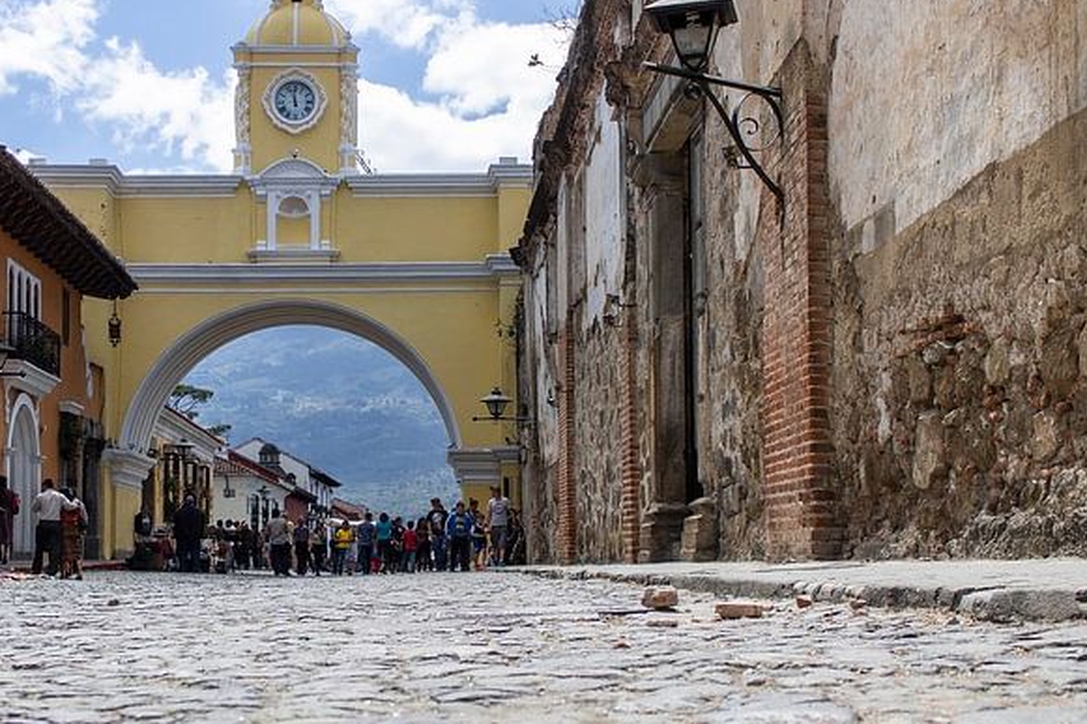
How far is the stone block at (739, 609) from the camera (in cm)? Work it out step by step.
Edge pixels: (714, 610), (764, 610)
Actual size ≈ 15.7 cm
Size in pixels = 764 - 714 = 50 px
Focal length ≈ 1930 px
Depth = focal length * actual size / size in pixels = 1930 * 15.7 / 50 = 606.0 cm
